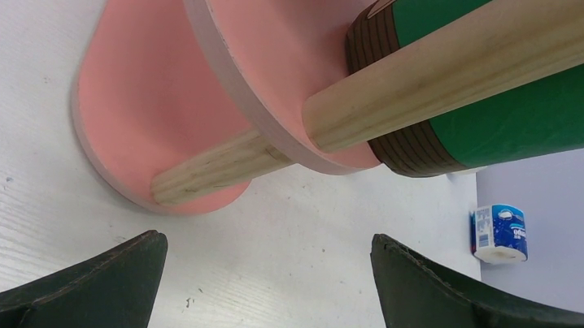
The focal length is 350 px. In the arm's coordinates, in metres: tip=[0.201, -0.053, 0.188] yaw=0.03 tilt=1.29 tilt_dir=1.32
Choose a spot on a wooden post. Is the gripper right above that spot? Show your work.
Wooden post: pixel (520, 40)
Spot straight below the gripper: (111, 266)
Error right in the image ~ 0.018 m
Error up in the image ~ 0.053 m
Image right, in the arm's axes = (cos(yaw), sin(yaw)) = (cos(0.03), sin(0.03)) = (1.000, 0.030)
Image up, in the arm's axes = (-sin(yaw), cos(yaw)) = (-0.030, 1.000)
Move = error right * image right + error up * image up = 0.018 * (1.000, 0.030) + 0.053 * (-0.030, 1.000) = (0.016, 0.054) m
Target = tip + move = (0.201, -0.053) + (0.016, 0.054) = (0.217, 0.001) m
Length of the move = sqrt(0.016**2 + 0.054**2) = 0.056 m
Lined up (within 0.02 m)? 0.056 >= 0.02, so no
